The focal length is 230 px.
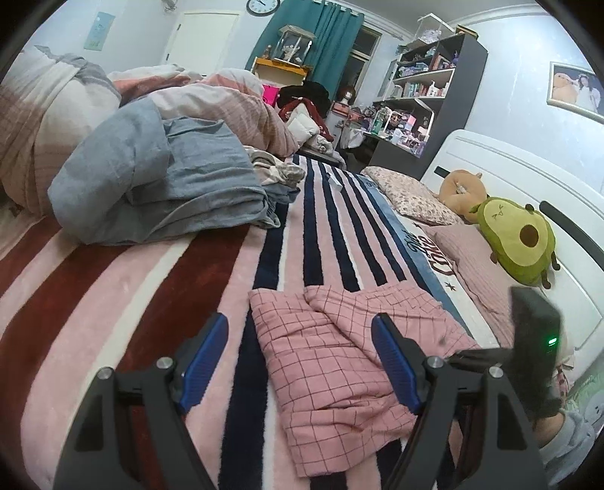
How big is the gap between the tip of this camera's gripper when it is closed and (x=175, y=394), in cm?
8.4

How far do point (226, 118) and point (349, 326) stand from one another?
23.08 inches

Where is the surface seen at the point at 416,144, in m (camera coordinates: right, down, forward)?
(0.895, -0.850, 1.484)

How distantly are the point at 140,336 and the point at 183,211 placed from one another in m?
0.182

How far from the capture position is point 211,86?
1.686 feet

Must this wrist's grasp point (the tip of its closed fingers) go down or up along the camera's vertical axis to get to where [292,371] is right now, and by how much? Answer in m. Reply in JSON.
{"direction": "down", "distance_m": 0.066}

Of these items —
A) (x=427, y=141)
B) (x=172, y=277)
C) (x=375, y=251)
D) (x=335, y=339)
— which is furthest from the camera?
(x=427, y=141)

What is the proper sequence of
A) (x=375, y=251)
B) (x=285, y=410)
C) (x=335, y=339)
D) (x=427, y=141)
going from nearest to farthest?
(x=285, y=410) → (x=335, y=339) → (x=375, y=251) → (x=427, y=141)

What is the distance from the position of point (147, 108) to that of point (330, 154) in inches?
72.30

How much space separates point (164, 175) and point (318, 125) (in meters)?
1.856

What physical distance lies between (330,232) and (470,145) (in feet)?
4.044

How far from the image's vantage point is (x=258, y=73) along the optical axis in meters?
2.083

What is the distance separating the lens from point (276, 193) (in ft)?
1.452

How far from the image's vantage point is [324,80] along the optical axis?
217.6 cm

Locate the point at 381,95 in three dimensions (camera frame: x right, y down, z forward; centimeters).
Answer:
(98.5, -192.4, 221.0)

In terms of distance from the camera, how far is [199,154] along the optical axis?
0.321m

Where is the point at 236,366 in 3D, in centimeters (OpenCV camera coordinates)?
(-6.0, 10.6, 19.5)

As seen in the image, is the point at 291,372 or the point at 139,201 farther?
the point at 139,201

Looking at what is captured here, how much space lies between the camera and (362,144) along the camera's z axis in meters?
1.612

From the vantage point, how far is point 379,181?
1.162m

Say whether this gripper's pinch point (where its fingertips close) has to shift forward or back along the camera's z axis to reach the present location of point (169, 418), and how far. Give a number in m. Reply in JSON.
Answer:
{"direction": "back", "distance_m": 0.085}

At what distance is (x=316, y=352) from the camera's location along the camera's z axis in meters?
0.195

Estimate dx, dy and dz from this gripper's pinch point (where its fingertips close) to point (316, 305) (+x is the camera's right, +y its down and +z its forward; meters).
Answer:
(0.018, 0.022, 0.118)

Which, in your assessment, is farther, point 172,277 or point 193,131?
point 193,131

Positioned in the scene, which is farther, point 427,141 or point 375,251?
point 427,141

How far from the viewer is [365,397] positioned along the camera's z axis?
0.162 m

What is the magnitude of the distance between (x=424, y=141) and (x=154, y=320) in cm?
180.9
